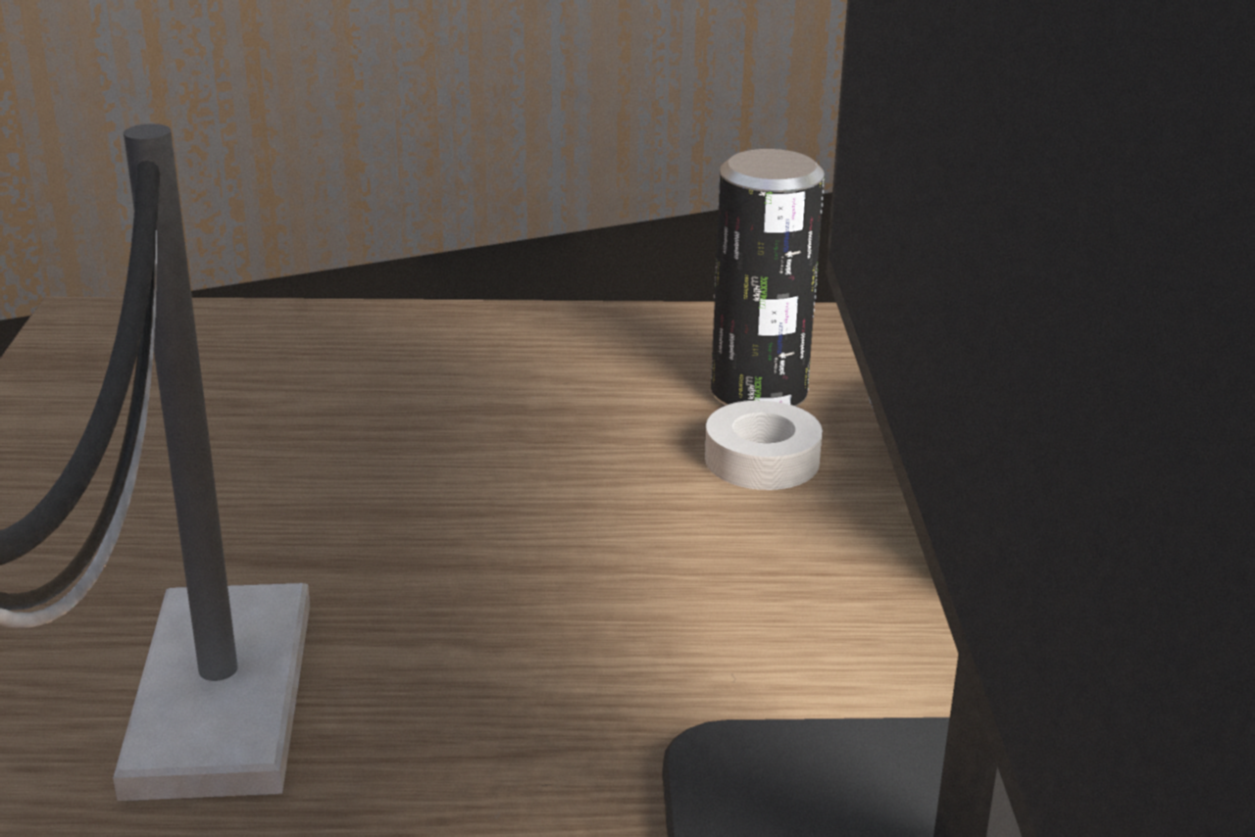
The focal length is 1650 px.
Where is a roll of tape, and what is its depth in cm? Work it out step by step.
Location: (763, 445)
Opposite edges: (706, 445), (820, 445)
Span in pixels = 820 - 706 = 114 px
True span ~ 5.6 cm
Distance from the camera = focal length * true span / span in pixels = 1650 * 5.6 / 114 = 81.1 cm
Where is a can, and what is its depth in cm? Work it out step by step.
Location: (766, 276)
Opposite edges: (762, 399), (772, 149)
Span in pixels = sqrt((772 - 762)**2 + (399 - 149)**2) = 250 px
True span ~ 13.1 cm
Distance from the camera = focal length * true span / span in pixels = 1650 * 13.1 / 250 = 86.5 cm
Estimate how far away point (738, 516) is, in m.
0.797
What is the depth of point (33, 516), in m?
0.404
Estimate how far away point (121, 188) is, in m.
2.929
